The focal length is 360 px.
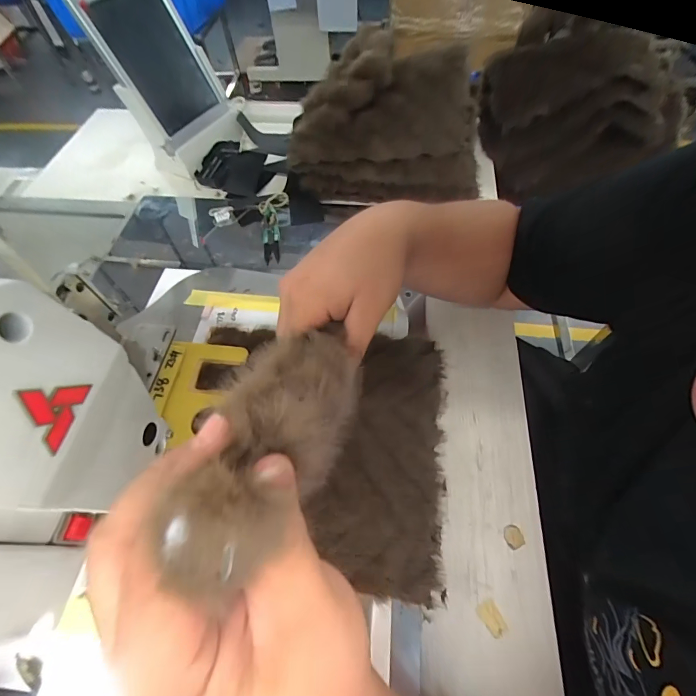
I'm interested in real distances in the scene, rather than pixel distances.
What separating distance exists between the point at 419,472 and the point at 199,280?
378 mm

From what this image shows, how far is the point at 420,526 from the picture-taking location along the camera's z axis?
31.7cm

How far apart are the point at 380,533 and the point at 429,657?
100 millimetres

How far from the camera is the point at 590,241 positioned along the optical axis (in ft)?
1.149

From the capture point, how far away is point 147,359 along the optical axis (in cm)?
41.0

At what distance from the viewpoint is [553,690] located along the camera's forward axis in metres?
0.289

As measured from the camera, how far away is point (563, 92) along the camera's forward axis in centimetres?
54.1

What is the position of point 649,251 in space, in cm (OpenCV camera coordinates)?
(28.3, -9.1, 34.0)

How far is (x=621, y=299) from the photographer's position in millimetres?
362

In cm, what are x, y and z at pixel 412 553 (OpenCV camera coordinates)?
(5.4, 17.2, 30.4)

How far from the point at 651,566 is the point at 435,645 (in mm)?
178

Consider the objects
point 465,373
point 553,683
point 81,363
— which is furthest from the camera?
point 465,373

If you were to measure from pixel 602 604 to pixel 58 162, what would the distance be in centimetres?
115.9

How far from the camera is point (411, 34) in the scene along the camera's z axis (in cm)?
132.7

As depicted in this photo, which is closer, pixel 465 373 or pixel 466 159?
pixel 465 373

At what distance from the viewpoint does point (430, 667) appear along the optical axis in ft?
0.953

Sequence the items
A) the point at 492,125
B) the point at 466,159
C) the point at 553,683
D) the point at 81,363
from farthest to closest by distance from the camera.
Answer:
the point at 492,125, the point at 466,159, the point at 553,683, the point at 81,363

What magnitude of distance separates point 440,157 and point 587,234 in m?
0.254

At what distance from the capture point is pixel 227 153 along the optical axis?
0.648 m

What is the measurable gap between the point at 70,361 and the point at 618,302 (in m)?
0.456

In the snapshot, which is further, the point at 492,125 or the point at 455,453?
the point at 492,125

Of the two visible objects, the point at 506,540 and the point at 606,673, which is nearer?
the point at 606,673

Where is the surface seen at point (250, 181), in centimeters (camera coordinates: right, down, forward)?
(-17.1, -29.1, 63.4)
